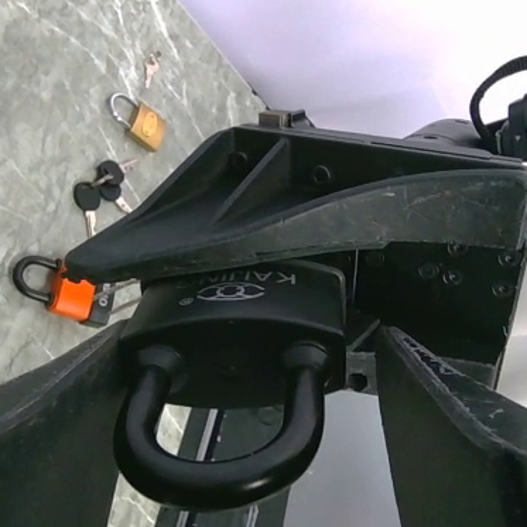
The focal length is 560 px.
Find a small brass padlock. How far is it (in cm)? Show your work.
Position in the image: (146, 126)
Opposite edges: (114, 95), (160, 141)
Apparent span = √((160 − 114)² + (141 − 95)²) = 65 px
Physical span ≈ 5.6 cm
Distance from the camera = focal length × physical span / apparent span = 560 × 5.6 / 65 = 48.2 cm
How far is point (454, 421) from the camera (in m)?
0.083
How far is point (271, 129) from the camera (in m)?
0.182
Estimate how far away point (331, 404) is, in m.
0.659
